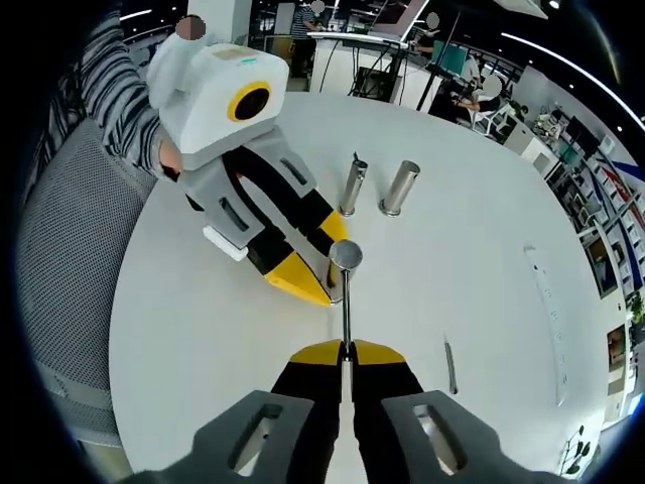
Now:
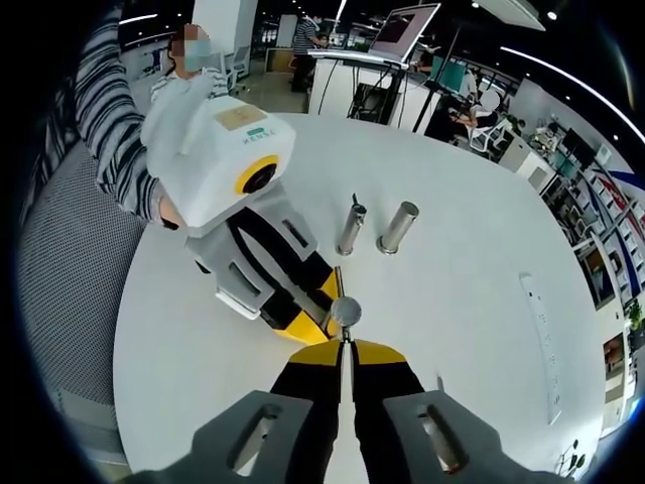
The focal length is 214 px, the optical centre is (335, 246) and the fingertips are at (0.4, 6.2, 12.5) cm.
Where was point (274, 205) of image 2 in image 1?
[272, 145]
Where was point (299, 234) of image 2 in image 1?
[298, 172]
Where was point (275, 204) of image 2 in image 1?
[273, 144]
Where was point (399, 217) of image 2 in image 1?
[400, 176]
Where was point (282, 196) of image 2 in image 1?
[280, 138]
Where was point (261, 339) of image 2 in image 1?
[259, 297]
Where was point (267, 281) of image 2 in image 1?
[258, 217]
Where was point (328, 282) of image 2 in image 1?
[327, 221]
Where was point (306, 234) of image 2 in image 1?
[305, 173]
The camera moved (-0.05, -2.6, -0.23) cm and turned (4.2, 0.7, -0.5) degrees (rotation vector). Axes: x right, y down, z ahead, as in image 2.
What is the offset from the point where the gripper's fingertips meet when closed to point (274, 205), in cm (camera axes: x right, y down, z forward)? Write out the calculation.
Same point in image 1: (272, 145)
Lens distortion: too large to triangulate
Depth ≈ 15.2 cm
Right of the camera ≈ -4.5 cm
Down from the camera ≈ -3.1 cm
From the fingertips = (right, down, depth) - fingertips = (-4.5, -3.1, 15.2) - (0.4, 6.2, 12.5) = (-4.9, -9.3, 2.7) cm
Between the fingers? no
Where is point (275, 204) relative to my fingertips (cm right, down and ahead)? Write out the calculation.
Same point in image 1: (273, 144)
Lens distortion: too large to triangulate
Depth ≈ 15.3 cm
Right of the camera ≈ -4.5 cm
Down from the camera ≈ -3.2 cm
From the fingertips = (right, down, depth) - fingertips = (-4.5, -3.2, 15.3) - (0.4, 6.2, 12.5) = (-4.9, -9.4, 2.8) cm
Between the fingers? no
